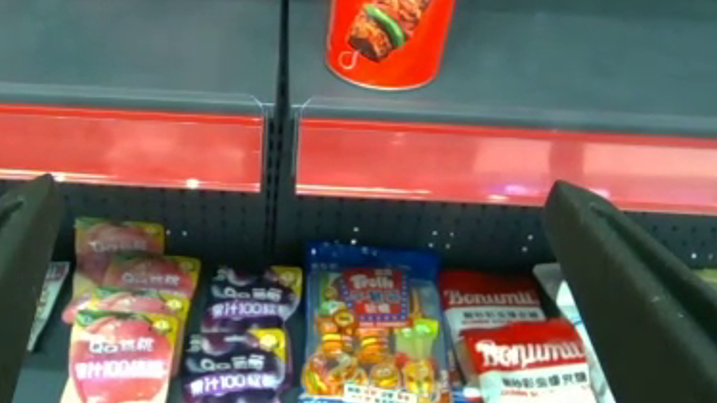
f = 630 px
the spot at pixel (658, 115) depth	360 millimetres
range to the spot at pixel (467, 400)	678 millimetres
the spot at pixel (538, 388) depth estimate	673 millimetres
